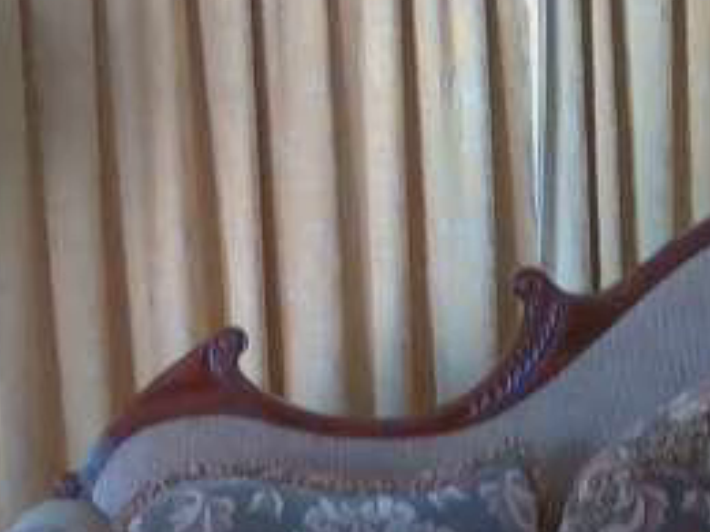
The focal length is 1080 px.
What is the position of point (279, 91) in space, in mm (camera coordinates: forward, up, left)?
(2511, 398, 179)

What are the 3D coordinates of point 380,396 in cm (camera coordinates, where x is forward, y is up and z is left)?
(255.9, -31.3, -5.6)

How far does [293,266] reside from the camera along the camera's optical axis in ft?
8.248

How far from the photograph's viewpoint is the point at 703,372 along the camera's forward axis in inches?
76.54

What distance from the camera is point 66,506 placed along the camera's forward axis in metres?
1.887

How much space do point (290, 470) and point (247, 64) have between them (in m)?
1.060

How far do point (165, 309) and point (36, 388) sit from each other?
14.62 inches

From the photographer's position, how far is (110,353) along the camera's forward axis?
2.518 meters

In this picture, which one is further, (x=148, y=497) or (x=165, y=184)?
(x=165, y=184)

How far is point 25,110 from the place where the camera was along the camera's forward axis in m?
2.474

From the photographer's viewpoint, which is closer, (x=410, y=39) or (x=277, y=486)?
(x=277, y=486)

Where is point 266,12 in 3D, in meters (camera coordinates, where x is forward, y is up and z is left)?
(2.509, 0.577, 0.210)

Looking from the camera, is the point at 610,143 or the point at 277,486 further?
the point at 610,143

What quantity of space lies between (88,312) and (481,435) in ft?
3.405

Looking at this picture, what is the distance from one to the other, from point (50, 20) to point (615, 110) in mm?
1315

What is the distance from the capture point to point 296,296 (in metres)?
2.514

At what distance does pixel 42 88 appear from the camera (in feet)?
8.119

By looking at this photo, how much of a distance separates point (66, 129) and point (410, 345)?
0.949m

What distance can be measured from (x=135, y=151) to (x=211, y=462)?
0.968 metres

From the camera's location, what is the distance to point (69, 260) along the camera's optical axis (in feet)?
8.192

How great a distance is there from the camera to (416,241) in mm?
2569
